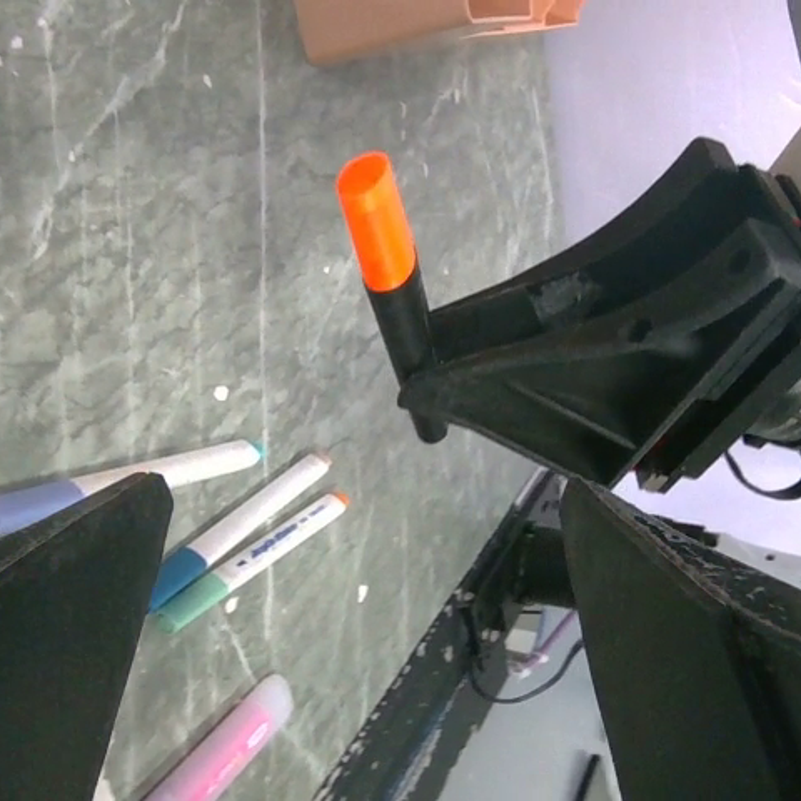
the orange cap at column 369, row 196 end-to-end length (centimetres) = 3.9
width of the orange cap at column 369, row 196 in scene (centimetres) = 1.7
